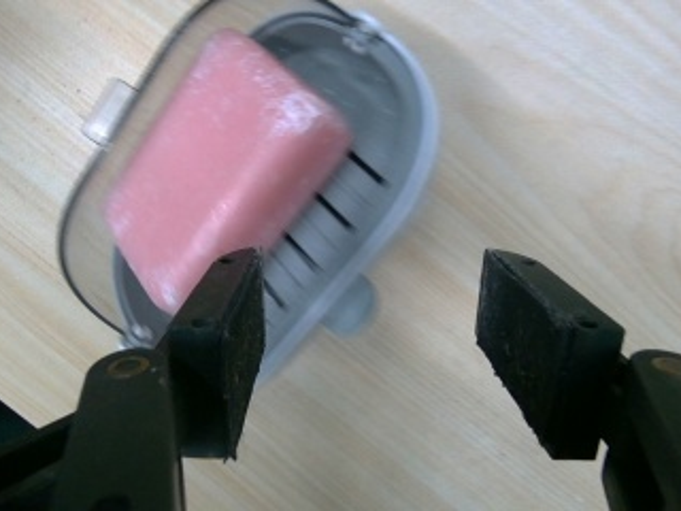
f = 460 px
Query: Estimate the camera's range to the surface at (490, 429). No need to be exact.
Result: 20 cm
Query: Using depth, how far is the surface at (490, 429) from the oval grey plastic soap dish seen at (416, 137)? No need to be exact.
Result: 13 cm
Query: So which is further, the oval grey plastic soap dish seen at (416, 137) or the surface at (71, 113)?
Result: the surface at (71, 113)
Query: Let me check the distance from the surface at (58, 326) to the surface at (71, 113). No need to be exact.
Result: 10 cm
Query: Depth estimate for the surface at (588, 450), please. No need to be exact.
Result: 8 cm
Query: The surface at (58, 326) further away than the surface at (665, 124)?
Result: yes
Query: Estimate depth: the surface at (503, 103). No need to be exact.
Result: 17 cm
